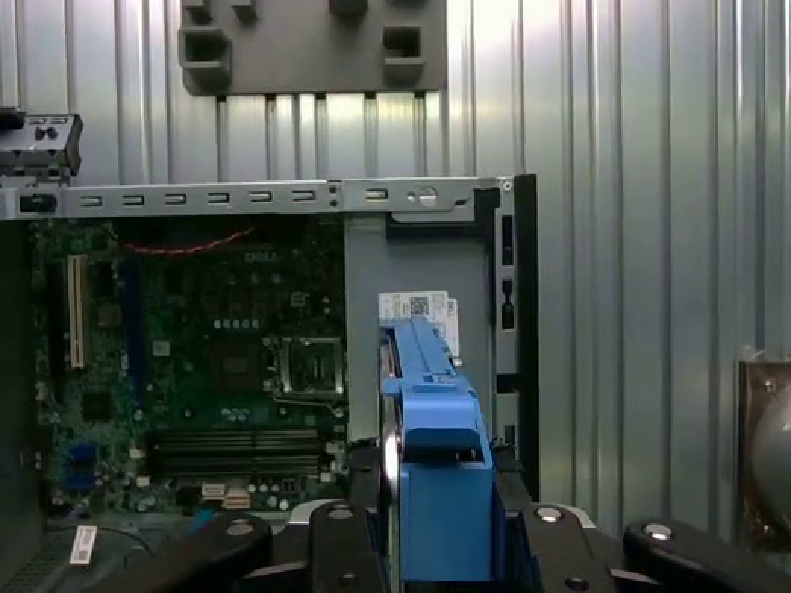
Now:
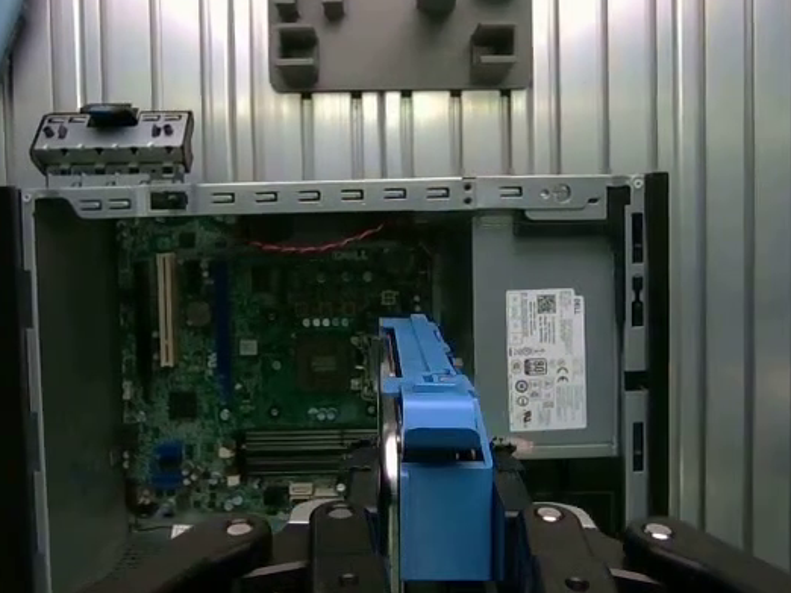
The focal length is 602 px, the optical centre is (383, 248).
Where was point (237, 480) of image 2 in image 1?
[147, 480]
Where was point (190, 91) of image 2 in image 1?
[106, 93]
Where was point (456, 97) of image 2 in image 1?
[371, 99]
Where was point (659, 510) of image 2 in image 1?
hidden
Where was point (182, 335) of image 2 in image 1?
[95, 337]
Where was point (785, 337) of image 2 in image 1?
[702, 339]
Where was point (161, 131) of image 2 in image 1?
[45, 134]
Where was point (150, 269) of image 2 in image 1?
[63, 270]
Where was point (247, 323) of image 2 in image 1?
[160, 325]
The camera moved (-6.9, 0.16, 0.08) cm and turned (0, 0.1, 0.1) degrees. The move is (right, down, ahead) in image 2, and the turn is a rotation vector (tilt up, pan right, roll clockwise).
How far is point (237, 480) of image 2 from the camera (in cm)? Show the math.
In image 1: (147, 480)
Lens distortion: small
With the camera's turn undone = (147, 480) rotated by (0, -0.1, -0.1) degrees = (146, 481)
Disparity in x = 146 - 237 = -91 px
Pixels from centre = 146 - 383 = -237 px
Depth = (focal length × move right - pixels from centre × move ahead) / disparity = (602 × (-6.9) - (-237) × 0.08) / (-91) = (-4153.8 - (-18.96)) / (-91) = -4134.84 / (-91) = 45.4 cm
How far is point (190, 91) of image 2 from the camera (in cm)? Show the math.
In image 1: (106, 93)
Lens distortion: small
With the camera's turn undone = (106, 93) rotated by (0, -0.1, -0.1) degrees = (104, 93)
Disparity in x = 104 - 190 = -86 px
Pixels from centre = 104 - 383 = -279 px
Depth = (focal length × move right - pixels from centre × move ahead) / disparity = (602 × (-6.9) - (-279) × 0.08) / (-86) = (-4153.8 - (-22.32)) / (-86) = -4131.48 / (-86) = 48.0 cm
